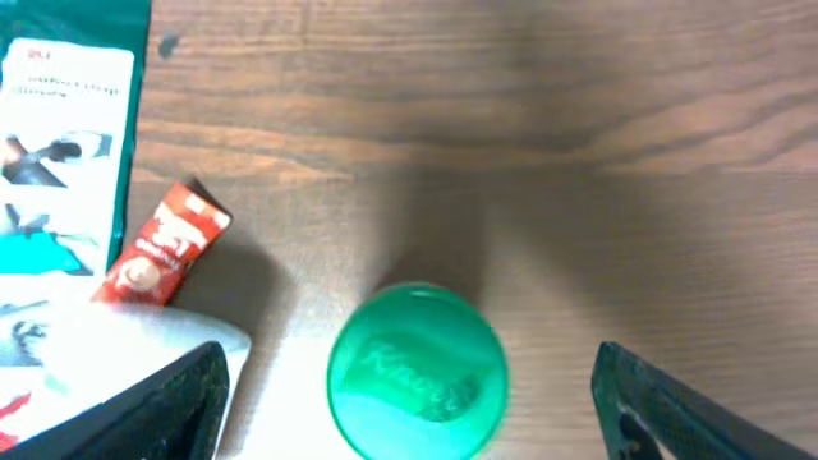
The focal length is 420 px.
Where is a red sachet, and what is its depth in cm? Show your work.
Position in the image: (164, 243)
Edge pixels: (138, 233), (187, 271)
Span in pixels = √((187 − 138)² + (271 − 233)²) = 62 px
Real span ≈ 3.2 cm
Distance from the camera = focal length × real span ÷ span in pixels = 420 × 3.2 ÷ 62 = 21.7 cm
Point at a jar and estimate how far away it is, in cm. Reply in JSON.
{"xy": [418, 371], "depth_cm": 14.2}
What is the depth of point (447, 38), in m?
0.249
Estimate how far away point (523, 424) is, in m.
0.223
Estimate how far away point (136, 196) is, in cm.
23.6
